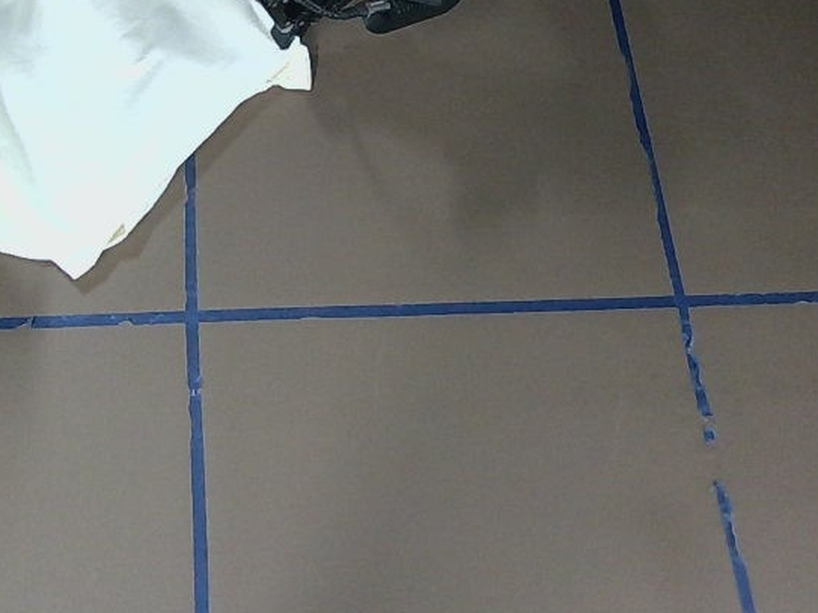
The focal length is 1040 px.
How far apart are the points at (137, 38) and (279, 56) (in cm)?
12.5
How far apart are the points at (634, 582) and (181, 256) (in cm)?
42.0
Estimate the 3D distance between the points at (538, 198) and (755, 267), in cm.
18.7
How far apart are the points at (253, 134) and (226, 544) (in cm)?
33.8
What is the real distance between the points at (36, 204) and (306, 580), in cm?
35.8
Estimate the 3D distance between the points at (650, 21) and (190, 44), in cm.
43.0
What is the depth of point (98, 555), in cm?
75.6
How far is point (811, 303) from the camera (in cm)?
85.8
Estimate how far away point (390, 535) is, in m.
0.77
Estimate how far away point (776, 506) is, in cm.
78.8
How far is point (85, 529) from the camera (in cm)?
76.2
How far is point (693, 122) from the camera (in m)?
0.93
